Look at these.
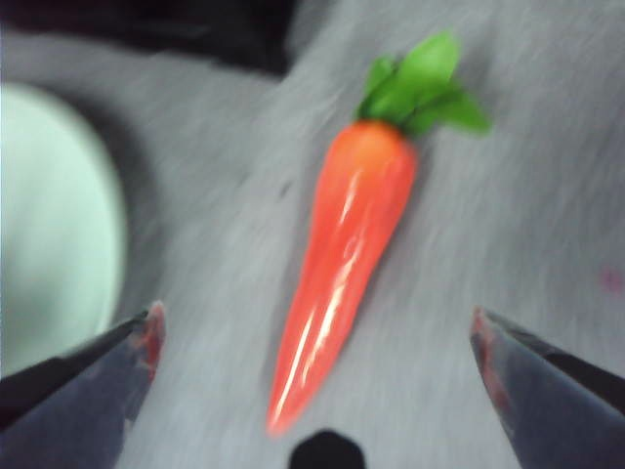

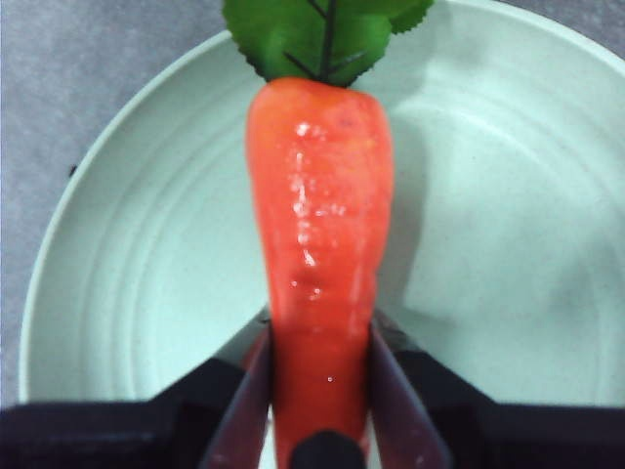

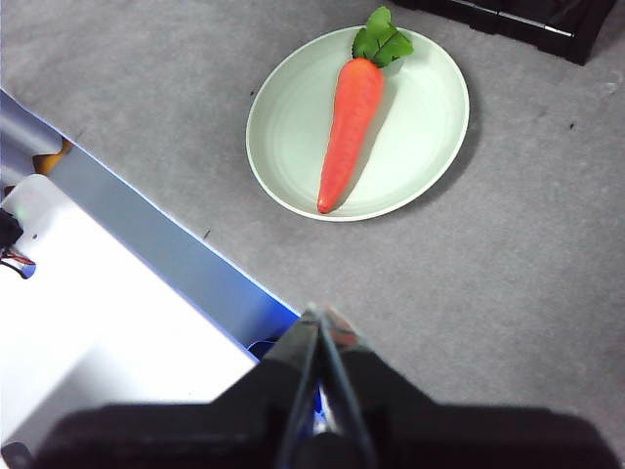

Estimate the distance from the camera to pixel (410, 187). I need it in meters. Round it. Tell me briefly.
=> Roughly 0.37 m from the viewpoint.
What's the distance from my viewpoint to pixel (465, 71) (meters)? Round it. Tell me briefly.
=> Looks like 0.41 m.
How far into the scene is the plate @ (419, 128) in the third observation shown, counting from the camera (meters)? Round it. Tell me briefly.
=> Close to 0.40 m.
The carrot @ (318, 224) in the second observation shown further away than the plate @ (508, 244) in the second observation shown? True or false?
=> False
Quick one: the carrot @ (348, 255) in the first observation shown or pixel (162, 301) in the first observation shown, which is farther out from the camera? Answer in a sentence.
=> Pixel (162, 301) in the first observation shown is further away.
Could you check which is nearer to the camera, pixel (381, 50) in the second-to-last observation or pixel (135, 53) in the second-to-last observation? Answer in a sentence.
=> Pixel (381, 50) in the second-to-last observation is the nearer one.
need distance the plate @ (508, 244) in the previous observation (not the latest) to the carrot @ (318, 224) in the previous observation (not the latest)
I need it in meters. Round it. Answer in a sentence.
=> They're about 0.07 m apart.
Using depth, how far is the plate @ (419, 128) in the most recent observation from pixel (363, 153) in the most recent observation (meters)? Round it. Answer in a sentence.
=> That's roughly 0.06 m.
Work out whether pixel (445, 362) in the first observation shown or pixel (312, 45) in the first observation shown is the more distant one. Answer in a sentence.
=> The more distant is pixel (312, 45) in the first observation shown.
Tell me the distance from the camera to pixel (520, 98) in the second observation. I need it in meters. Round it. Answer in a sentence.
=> The camera is 0.14 m from pixel (520, 98) in the second observation.
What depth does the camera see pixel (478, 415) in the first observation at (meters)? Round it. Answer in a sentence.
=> Pixel (478, 415) in the first observation sits about 0.20 m away.
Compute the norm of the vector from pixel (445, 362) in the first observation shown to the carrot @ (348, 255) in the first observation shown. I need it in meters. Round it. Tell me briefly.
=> Approximately 0.07 m.
